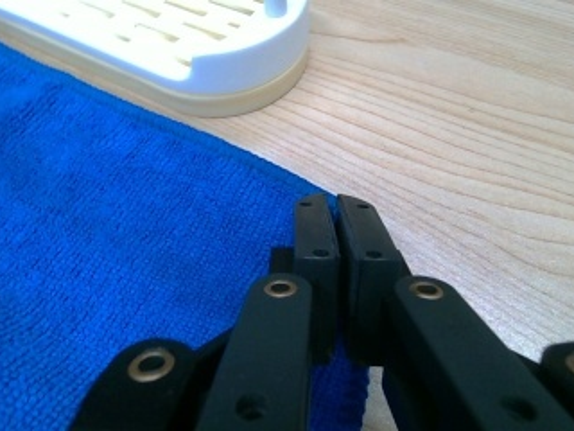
Input: For this image, determine the depth of the point at (219, 110). Round it.
Output: 14 cm.
Input: In three-dimensional space, how far apart are the point at (250, 189) and the towel at (81, 234)? Round it.
Output: 5 cm.
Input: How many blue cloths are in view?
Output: There is one blue cloth.
Input: Identify whichever of the towel at (81, 234) and the point at (264, 307) lies farther from the camera.
Output: The towel at (81, 234).
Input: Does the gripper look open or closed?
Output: Closed, or very nearly.
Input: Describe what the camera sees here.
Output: A black gripper reaches in from the bottom of the view, with its fingertips at the edge of a blue cloth. The cloth lies on a light wood-grain surface. Near the top left is part of a white and cream object with a slotted or ridged top.
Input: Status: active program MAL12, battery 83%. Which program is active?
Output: MAL12
